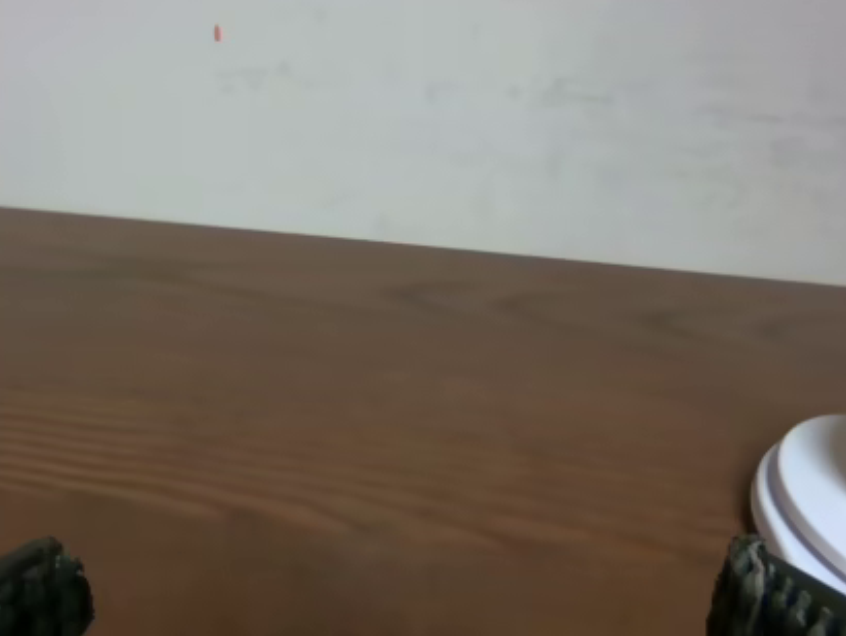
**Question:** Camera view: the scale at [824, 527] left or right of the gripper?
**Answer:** right

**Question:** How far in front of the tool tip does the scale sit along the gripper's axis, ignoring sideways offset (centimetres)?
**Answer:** around 15.1 cm

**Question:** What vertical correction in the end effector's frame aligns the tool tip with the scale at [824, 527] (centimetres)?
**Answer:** down: 12.1 cm

